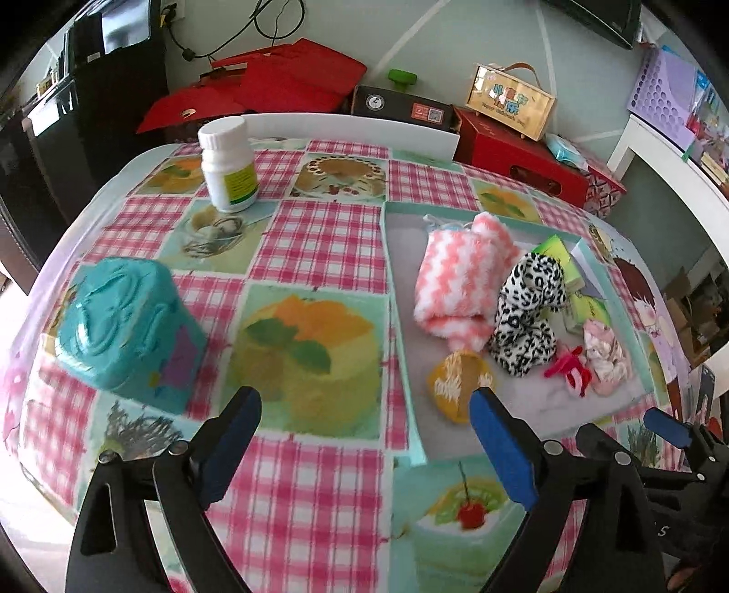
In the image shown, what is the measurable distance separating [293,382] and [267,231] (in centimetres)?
16.0

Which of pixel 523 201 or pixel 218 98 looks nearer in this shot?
pixel 523 201

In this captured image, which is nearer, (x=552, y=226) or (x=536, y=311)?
(x=536, y=311)

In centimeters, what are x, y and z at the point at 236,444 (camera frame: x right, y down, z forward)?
(-4.3, 4.5, 8.1)

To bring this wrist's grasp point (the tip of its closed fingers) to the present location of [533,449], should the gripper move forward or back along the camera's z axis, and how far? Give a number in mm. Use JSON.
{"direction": "back", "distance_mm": 64}

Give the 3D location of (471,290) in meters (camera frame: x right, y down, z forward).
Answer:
(0.075, -0.016, 0.184)

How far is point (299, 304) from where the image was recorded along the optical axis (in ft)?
0.711

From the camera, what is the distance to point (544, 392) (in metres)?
0.192

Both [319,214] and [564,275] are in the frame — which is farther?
[319,214]

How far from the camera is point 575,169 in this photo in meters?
0.458

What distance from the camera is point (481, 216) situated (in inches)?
7.79

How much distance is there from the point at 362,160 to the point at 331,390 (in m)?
0.316

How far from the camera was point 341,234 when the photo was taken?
26.8 centimetres

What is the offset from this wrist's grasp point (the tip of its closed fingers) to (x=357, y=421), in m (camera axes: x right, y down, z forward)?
(-0.003, 0.036, 0.044)

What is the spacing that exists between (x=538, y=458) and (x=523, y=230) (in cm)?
29.9

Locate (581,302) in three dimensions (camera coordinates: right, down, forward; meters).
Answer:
(0.223, -0.011, 0.222)

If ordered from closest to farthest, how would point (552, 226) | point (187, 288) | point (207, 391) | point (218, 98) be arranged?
point (207, 391), point (187, 288), point (552, 226), point (218, 98)

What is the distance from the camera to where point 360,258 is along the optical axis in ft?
0.823

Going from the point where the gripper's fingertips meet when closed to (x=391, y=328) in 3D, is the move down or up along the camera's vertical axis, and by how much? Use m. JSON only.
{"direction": "up", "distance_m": 0.024}

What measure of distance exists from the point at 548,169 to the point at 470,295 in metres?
0.517

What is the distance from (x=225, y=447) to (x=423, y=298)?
0.150 metres

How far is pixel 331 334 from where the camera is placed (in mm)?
206

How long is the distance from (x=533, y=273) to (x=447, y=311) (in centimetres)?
7.2

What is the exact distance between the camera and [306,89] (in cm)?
35.7

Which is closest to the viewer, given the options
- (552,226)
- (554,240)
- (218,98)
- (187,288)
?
(187,288)

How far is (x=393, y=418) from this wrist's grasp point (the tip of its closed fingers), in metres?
0.063

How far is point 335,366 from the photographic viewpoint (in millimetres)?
193
